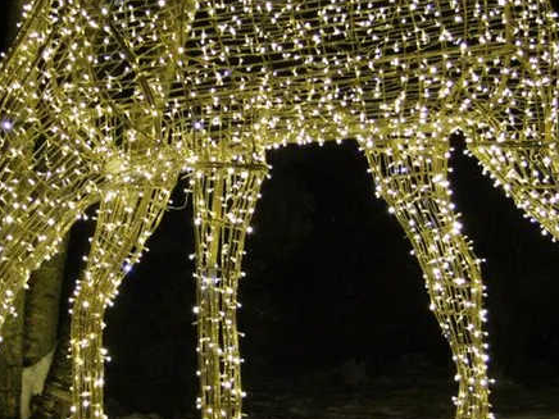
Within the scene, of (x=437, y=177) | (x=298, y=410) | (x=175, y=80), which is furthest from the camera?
(x=298, y=410)

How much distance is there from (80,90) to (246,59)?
0.83 m

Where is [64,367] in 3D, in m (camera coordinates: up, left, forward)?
(-0.96, 1.30, 9.17)

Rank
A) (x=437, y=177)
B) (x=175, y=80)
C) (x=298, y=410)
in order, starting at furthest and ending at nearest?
(x=298, y=410) → (x=437, y=177) → (x=175, y=80)

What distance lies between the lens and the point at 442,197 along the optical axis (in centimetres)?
890

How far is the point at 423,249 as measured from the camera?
9119 millimetres

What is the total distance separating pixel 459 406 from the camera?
9.31m

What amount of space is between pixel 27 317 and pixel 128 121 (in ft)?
7.83

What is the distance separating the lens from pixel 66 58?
7.30 meters

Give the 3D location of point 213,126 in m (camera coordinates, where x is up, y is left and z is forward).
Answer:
(0.40, 0.32, 7.35)

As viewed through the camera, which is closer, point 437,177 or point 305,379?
point 437,177

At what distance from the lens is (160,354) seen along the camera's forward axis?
13.6 metres

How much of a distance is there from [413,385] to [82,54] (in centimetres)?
725

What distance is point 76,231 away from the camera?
14.2 m

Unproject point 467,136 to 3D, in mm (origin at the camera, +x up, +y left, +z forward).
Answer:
(405, -1040, 8470)

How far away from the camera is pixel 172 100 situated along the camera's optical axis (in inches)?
287

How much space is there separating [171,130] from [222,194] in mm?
412

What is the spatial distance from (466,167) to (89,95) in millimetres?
8183

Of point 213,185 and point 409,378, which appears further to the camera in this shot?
point 409,378

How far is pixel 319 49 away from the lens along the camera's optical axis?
7.47m

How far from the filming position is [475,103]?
806cm

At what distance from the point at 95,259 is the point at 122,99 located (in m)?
0.80

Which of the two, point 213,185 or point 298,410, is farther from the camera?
point 298,410
